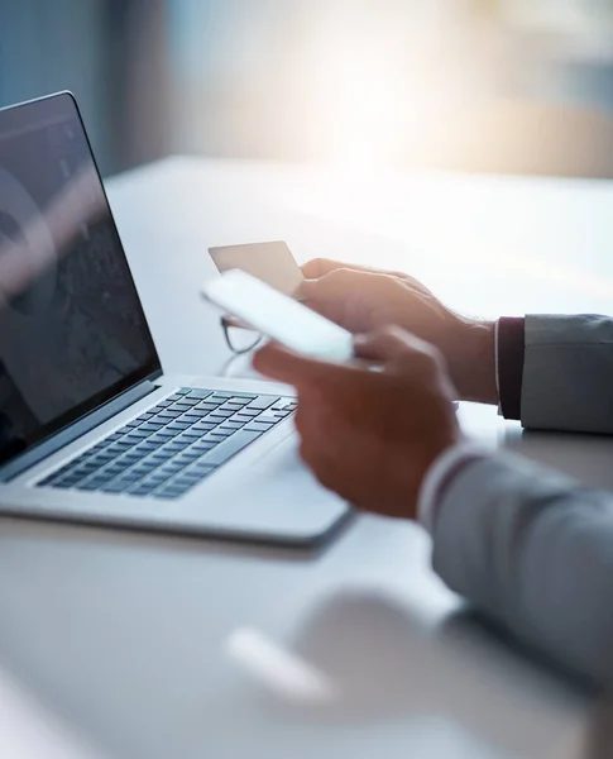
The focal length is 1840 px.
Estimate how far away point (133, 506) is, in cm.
131.1
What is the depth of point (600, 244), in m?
2.19
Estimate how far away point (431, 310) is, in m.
1.65
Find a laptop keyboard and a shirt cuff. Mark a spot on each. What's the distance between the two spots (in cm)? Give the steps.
Laptop keyboard: pixel (175, 443), depth ≈ 142.8 cm
Shirt cuff: pixel (511, 364), depth ≈ 158.2 cm
Offset across the image ≈ 28.5 cm
Depth offset = 158.2 - 142.8 = 15.4 cm
Straight-line distance = √(offset across the image² + depth offset²) = √(28.5² + 15.4²) = 32.4 cm
